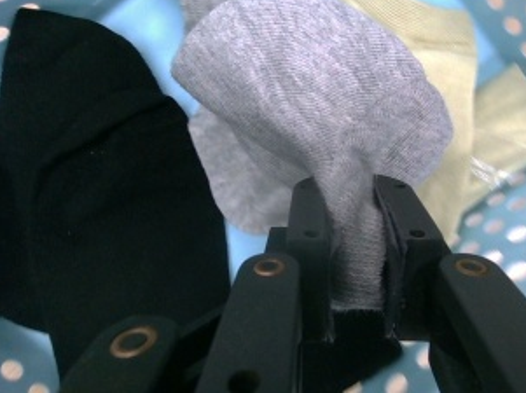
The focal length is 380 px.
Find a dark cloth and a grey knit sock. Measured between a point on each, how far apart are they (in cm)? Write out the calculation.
Dark cloth: at (84, 231), depth ≈ 16.4 cm
Grey knit sock: at (311, 84), depth ≈ 10.0 cm
Gap in the image plane ≈ 11.0 cm
Depth gap = 16.4 − 10.0 = 6.4 cm
Total distance = √(gap in the image plane² + depth gap²) = √(11.0² + 6.4²) = 12.7 cm
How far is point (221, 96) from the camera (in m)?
0.110
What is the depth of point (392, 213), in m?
0.088
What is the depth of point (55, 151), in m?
0.157
